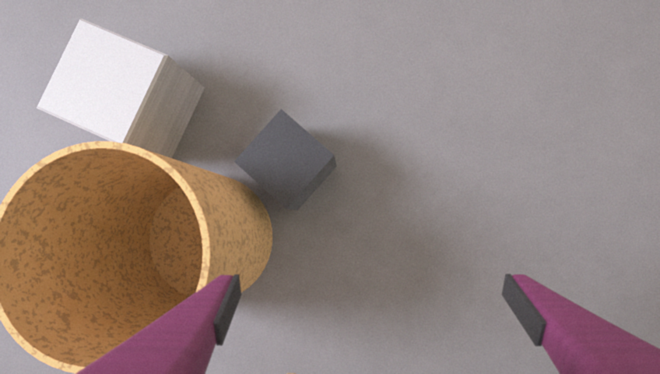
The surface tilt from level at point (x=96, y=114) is 0°.
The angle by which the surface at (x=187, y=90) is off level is 90°.
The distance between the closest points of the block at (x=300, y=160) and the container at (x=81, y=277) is 0.01 m.
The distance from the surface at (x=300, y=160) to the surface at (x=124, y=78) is 0.10 m.
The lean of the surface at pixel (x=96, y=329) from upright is 0°.
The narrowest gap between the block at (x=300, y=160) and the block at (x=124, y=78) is 0.05 m.
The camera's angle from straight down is 5°.
